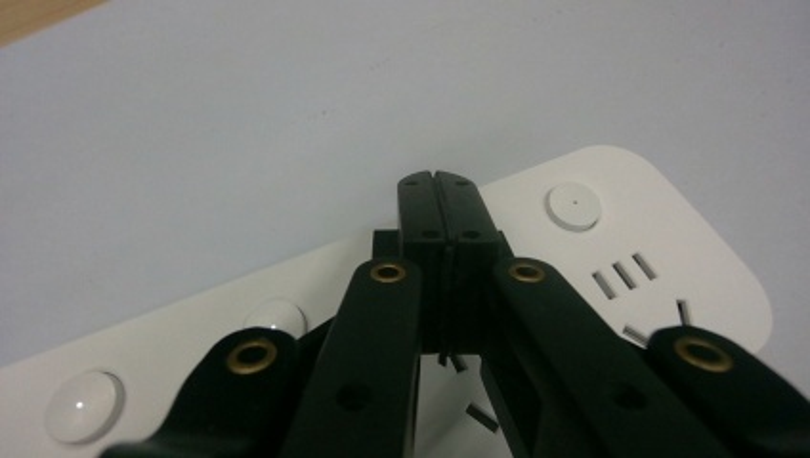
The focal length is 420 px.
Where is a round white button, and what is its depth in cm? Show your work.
Position in the image: (572, 203)
Edge pixels: (547, 208), (600, 208)
Apparent size = 600 - 547 = 53 px
Physical size ≈ 1.5 cm
Distance from the camera = focal length · physical size / apparent size = 420 · 1.5 / 53 = 11.9 cm
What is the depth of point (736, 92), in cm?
18.4
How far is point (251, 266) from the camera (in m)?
0.141
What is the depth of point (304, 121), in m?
0.175
